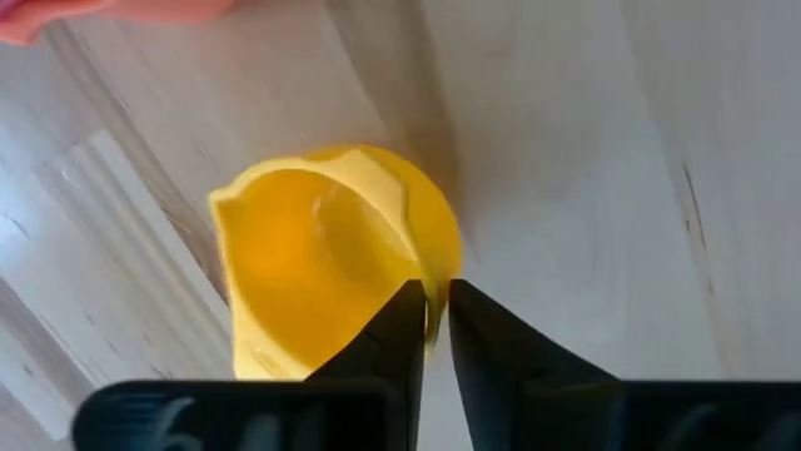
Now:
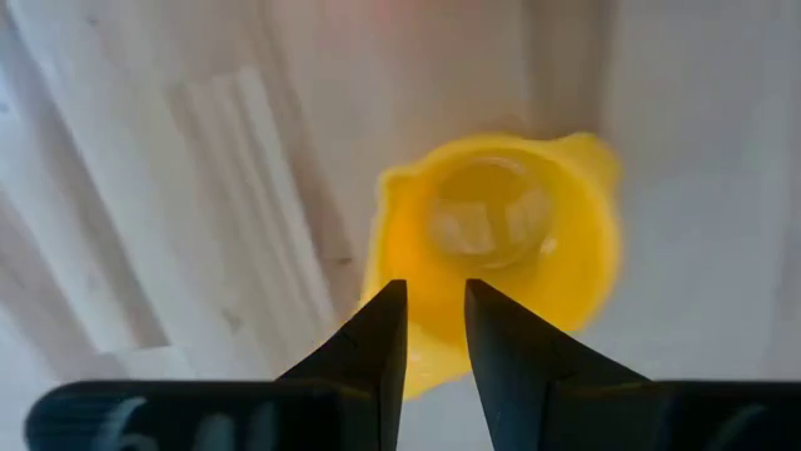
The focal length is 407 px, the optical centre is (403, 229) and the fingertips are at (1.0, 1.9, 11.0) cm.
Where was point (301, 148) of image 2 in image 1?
[171, 196]
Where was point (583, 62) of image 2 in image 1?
[408, 60]
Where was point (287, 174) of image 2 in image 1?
[167, 222]
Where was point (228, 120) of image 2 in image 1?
[98, 185]
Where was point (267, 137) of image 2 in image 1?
[136, 192]
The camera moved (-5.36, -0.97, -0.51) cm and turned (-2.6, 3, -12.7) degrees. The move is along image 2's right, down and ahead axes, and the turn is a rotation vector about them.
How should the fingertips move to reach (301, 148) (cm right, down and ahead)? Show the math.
Match in image 1: (171, 196)
Lens distortion: small
Without the rotation = (171, 196) rotated by (2.6, -3, 12.7) degrees = (156, 121)
Disparity in x = 156 - 301 = -145 px
Pixels from centre = 156 - 403 = -247 px
Depth = (focal length * move right - pixels from centre * move ahead) / disparity = (407 * (-5.36) - (-247) * (-0.51)) / (-145) = (-2181.52 - 125.97) / (-145) = -2307.49 / (-145) = 15.9 cm
Right of the camera = (x - centre x) * depth / focal length = (301 - 403) * 15.9 / 407 = -4.0 cm
Down from the camera = (y - centre y) * depth / focal length = (148 - 229) * 15.9 / 407 = -3.2 cm
Offset = (right, down, depth) - fingertips = (-4.0, -3.2, 15.9) - (1.0, 1.9, 11.0) = (-5.0, -5.1, 4.9) cm
Between the fingers? no
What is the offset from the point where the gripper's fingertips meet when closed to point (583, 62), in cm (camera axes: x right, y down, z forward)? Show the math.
Match in image 1: (408, 60)
Lens distortion: small
Without the rotation = (408, 60) rotated by (2.6, -3, 12.7) degrees = (427, 41)
Disparity in x = 427 - 583 = -156 px
Pixels from centre = 427 - 403 = 24 px
Depth = (focal length * move right - pixels from centre * move ahead) / disparity = (407 * (-5.36) - 24 * (-0.51)) / (-156) = (-2181.52 - (-12.24)) / (-156) = -2169.28 / (-156) = 13.9 cm
Right of the camera = (x - centre x) * depth / focal length = (583 - 403) * 13.9 / 407 = 6.1 cm
Down from the camera = (y - centre y) * depth / focal length = (62 - 229) * 13.9 / 407 = -5.7 cm
Offset = (right, down, depth) - fingertips = (6.1, -5.7, 13.9) - (1.0, 1.9, 11.0) = (5.1, -7.6, 2.9) cm
Between the fingers? no
